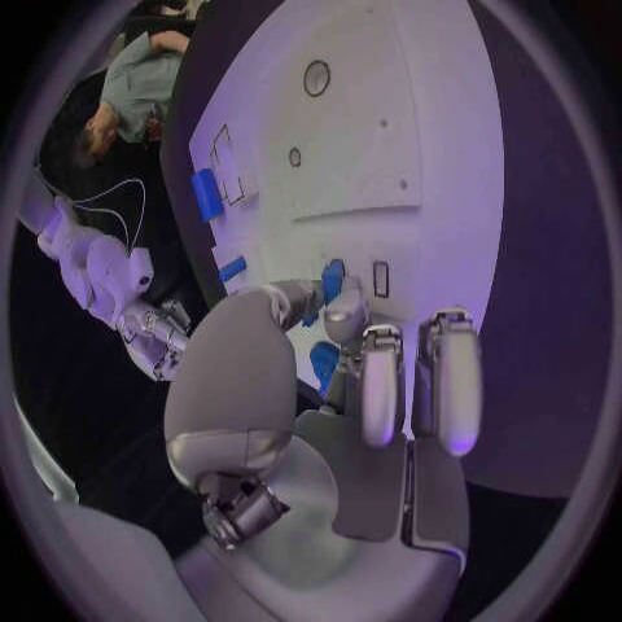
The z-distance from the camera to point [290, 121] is 10.3 centimetres.
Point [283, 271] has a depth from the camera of 19.3 centimetres.
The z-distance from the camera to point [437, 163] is 7.2 centimetres.
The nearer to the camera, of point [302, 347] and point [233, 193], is point [233, 193].
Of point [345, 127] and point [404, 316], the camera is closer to point [345, 127].
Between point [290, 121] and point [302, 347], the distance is 22.2 centimetres.
